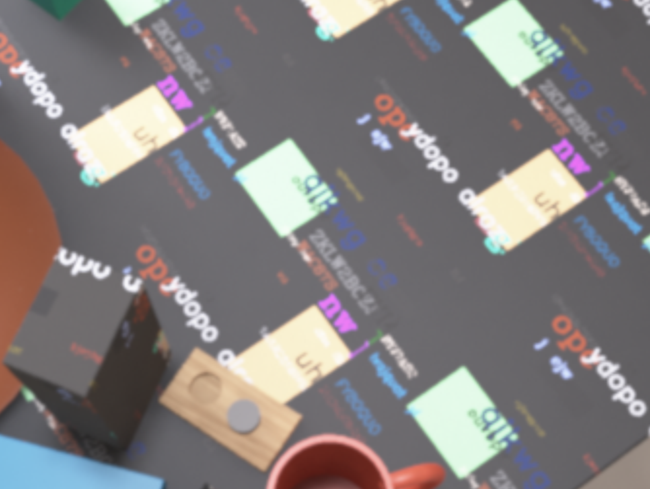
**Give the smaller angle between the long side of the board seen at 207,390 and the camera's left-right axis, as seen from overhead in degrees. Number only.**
33

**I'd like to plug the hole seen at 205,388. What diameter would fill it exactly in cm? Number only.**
2

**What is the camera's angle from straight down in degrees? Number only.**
20

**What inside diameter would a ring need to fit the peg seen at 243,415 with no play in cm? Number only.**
2

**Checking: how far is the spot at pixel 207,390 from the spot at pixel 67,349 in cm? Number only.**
16

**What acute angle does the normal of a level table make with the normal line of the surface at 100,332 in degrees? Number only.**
0

